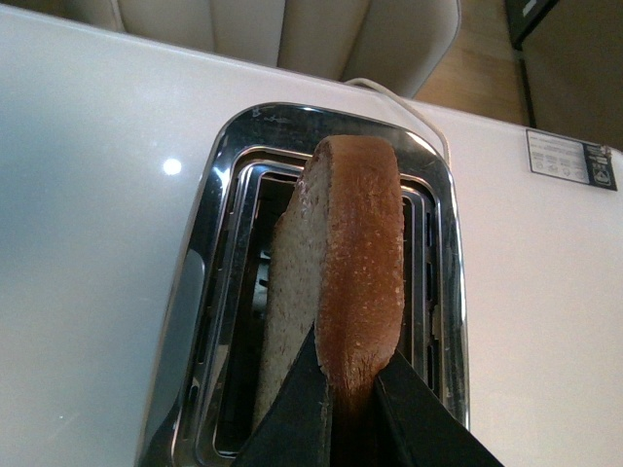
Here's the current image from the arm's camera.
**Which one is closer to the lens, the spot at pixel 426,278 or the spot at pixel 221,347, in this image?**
It's the spot at pixel 221,347.

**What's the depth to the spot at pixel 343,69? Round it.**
It's roughly 29 inches from the lens.

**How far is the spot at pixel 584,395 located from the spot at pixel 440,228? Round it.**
Close to 14 inches.

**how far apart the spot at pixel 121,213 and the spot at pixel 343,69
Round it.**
It's about 20 inches.

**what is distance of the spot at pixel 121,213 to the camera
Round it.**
Approximately 16 inches.

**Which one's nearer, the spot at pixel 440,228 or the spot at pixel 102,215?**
That's the spot at pixel 440,228.

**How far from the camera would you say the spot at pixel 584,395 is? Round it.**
Maybe 17 inches.

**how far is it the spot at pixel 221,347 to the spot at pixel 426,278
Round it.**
approx 5 inches

